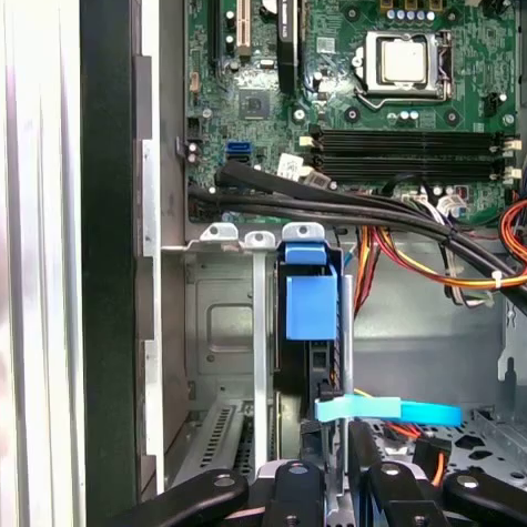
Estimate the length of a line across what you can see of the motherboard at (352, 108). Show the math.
Actual span ≈ 24.6 cm
Edges: (186, 108), (515, 108)
Span in the image = 515 − 186 = 329 px
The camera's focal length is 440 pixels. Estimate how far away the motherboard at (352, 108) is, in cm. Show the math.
Depth = focal length × actual span ÷ span in the image = 440 × 24.6 ÷ 329 = 32.9 cm
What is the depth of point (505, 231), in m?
0.298
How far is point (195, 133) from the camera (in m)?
0.310
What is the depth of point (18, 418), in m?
0.329
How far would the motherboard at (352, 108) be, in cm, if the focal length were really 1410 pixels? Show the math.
Depth = focal length × actual span ÷ span in the image = 1410 × 24.6 ÷ 329 = 105.4 cm
